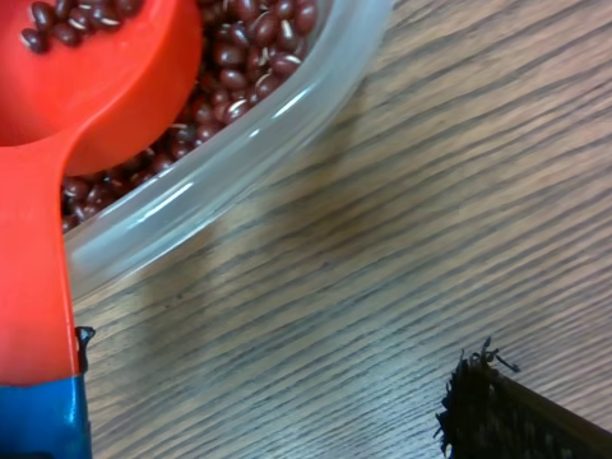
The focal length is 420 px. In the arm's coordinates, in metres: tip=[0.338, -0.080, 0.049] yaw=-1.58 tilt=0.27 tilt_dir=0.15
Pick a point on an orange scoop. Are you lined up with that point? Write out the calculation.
Orange scoop: pixel (46, 115)
Where the gripper would land: (259, 298)
Error right in the picture: about -0.056 m
Error up in the picture: about 0.061 m
Picture right, in the arm's axes = (cos(yaw), sin(yaw)) = (cos(-1.58), sin(-1.58)) = (-0.009, -1.000)
Picture up, in the arm's axes = (-sin(yaw), cos(yaw)) = (1.000, -0.009)
Move = error right * picture right + error up * picture up = -0.056 * (-0.009, -1.000) + 0.061 * (1.000, -0.009) = (0.062, 0.055) m
Goal = tip + move = (0.338, -0.080) + (0.062, 0.055) = (0.400, -0.025) m
Length of the move = sqrt(0.062^2 + 0.055^2) = 0.083 m
Lined up (within 0.02 m)? 0.083 >= 0.02, so no
